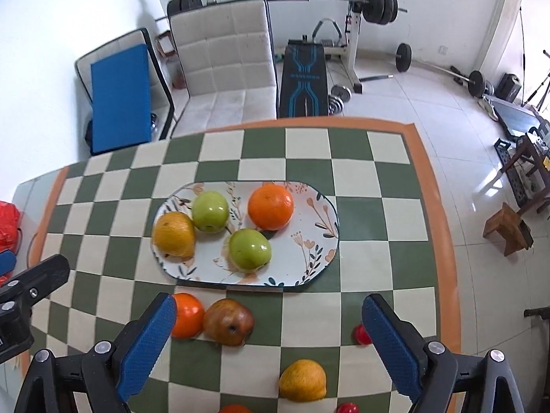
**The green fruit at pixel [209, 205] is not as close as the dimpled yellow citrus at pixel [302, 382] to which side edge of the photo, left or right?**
Right.

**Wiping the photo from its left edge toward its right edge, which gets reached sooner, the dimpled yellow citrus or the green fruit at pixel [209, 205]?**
The green fruit.

